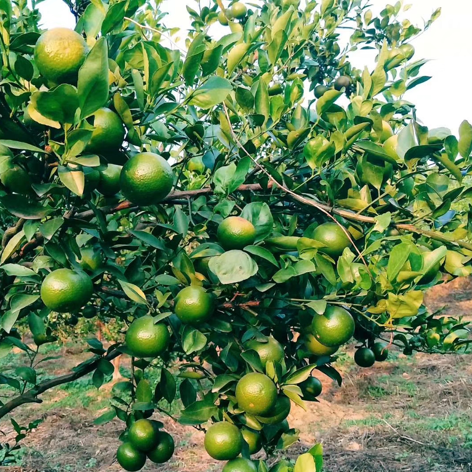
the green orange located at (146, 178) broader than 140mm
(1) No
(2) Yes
(1)
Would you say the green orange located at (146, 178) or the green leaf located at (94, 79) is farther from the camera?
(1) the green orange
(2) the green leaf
(1)
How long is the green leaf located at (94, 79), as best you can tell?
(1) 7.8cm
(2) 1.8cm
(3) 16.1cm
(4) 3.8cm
(1)
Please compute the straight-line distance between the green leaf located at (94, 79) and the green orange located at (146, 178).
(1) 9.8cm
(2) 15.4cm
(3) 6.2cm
(2)
